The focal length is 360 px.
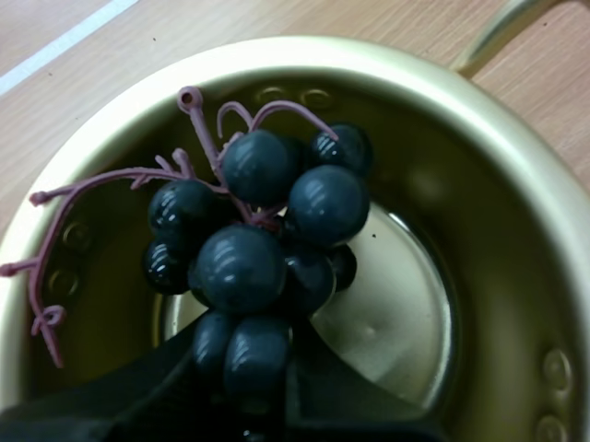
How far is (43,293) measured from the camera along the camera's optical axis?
0.367 feet

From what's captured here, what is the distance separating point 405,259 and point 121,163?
0.368 feet

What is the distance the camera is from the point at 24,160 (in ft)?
0.66

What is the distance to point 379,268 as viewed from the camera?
149 mm

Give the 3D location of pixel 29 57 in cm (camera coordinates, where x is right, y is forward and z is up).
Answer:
(-16.4, 21.6, 10.2)

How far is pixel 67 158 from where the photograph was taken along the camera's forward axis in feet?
0.37

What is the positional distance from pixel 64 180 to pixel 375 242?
116mm

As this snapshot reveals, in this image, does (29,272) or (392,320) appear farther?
(392,320)

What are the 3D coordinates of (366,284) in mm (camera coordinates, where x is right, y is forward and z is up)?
(29, 149, -25)

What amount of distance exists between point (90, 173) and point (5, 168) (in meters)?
0.14

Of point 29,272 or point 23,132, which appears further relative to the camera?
point 23,132

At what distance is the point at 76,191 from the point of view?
110mm

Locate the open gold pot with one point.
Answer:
(516,157)

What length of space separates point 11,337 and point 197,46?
0.549 ft

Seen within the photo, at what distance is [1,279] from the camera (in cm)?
10.8

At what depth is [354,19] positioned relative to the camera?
19.0 cm

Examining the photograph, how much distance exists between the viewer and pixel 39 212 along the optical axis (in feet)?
0.36

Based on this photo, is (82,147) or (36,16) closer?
(82,147)
